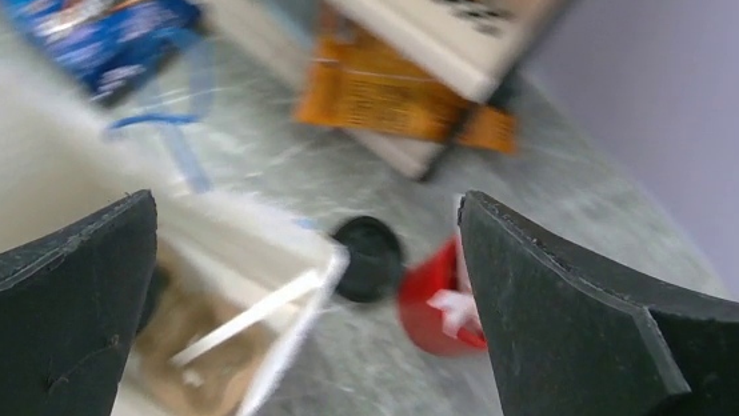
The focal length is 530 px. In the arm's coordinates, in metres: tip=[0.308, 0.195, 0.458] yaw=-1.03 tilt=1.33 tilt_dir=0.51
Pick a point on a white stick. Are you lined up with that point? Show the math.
White stick: pixel (292, 291)
Where the gripper would land if it went straight down: (273, 336)
Gap right in the picture ≈ 0.010 m
Gap up in the picture ≈ 0.020 m
Picture right, in the arm's axes = (cos(yaw), sin(yaw)) = (cos(-1.03), sin(-1.03)) = (0.515, -0.857)
Picture up, in the arm's axes = (-sin(yaw), cos(yaw)) = (0.857, 0.515)
Move = gap right × picture right + gap up × picture up = 0.010 × (0.515, -0.857) + 0.020 × (0.857, 0.515) = (0.022, 0.002) m
Target = tip + move = (0.308, 0.195) + (0.022, 0.002) = (0.330, 0.197) m
Distance to move = √(0.022² + 0.002²) = 0.022 m
Lined up (within 0.02 m)? 0.022 ≥ 0.02, so no
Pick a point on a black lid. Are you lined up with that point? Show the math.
Black lid: pixel (372, 278)
Where the gripper would land if it went straight down: (273, 336)
Gap right in the picture ≈ 0.104 m
Gap up in the picture ≈ 0.061 m
Picture right, in the arm's axes = (cos(yaw), sin(yaw)) = (cos(-1.03), sin(-1.03)) = (0.515, -0.857)
Picture up, in the arm's axes = (-sin(yaw), cos(yaw)) = (0.857, 0.515)
Move = gap right × picture right + gap up × picture up = 0.104 × (0.515, -0.857) + 0.061 × (0.857, 0.515) = (0.106, -0.058) m
Target = tip + move = (0.308, 0.195) + (0.106, -0.058) = (0.414, 0.137) m
Distance to move = √(0.106² + (-0.058)²) = 0.121 m
Lined up (within 0.02 m)? 0.121 ≥ 0.02, so no
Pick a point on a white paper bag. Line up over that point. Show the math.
White paper bag: pixel (4, 158)
Where the gripper would land if it went straight down: (273, 336)
Gap right in the picture ≈ -0.216 m
Gap up in the picture ≈ 0.109 m
Picture right, in the arm's axes = (cos(yaw), sin(yaw)) = (cos(-1.03), sin(-1.03)) = (0.515, -0.857)
Picture up, in the arm's axes = (-sin(yaw), cos(yaw)) = (0.857, 0.515)
Move = gap right × picture right + gap up × picture up = -0.216 × (0.515, -0.857) + 0.109 × (0.857, 0.515) = (-0.018, 0.241) m
Target = tip + move = (0.308, 0.195) + (-0.018, 0.241) = (0.290, 0.436) m
Distance to move = √((-0.018)² + 0.241²) = 0.242 m
Lined up already (within 0.02 m)? 0.242 ≥ 0.02, so no
